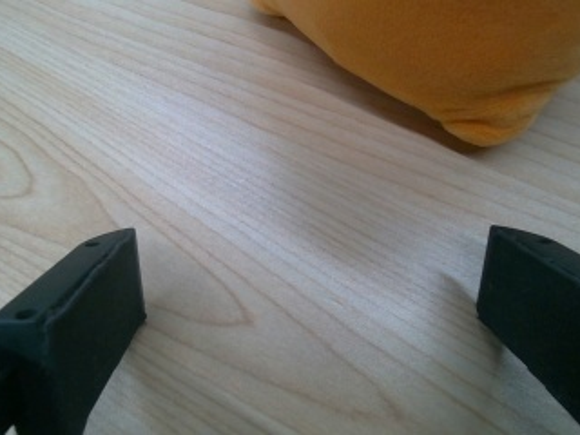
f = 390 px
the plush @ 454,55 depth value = 10 cm.
